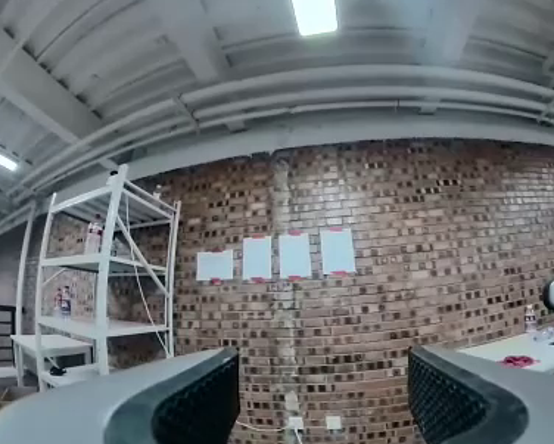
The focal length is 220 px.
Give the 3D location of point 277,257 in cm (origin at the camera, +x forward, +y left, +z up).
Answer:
(148.9, -0.2, -23.7)

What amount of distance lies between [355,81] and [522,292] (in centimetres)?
197.3

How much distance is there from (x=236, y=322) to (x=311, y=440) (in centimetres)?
93.0

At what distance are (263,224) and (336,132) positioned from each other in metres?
0.95

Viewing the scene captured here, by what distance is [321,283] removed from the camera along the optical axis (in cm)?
135.4

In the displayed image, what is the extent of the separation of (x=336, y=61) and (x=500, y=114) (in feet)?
5.46

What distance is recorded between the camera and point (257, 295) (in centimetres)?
144.0

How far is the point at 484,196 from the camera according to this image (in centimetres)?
122.6

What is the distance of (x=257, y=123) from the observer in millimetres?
1950

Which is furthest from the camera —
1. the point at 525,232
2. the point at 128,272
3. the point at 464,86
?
the point at 128,272

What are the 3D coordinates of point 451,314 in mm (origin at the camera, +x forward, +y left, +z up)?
(1052, -1086, -581)

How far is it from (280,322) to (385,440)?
3.436ft

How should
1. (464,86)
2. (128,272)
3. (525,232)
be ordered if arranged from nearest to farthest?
(525,232), (464,86), (128,272)

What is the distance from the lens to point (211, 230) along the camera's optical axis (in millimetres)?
1696

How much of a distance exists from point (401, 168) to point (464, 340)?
128.8cm

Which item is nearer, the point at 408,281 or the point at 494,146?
the point at 408,281

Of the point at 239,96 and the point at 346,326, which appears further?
the point at 239,96

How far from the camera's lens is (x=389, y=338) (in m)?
1.12

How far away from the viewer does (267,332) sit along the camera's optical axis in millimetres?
1340

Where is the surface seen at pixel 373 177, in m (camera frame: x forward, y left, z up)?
(1.504, -0.689, 0.335)

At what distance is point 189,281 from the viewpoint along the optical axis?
63.31 inches

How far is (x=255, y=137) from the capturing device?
1.89m
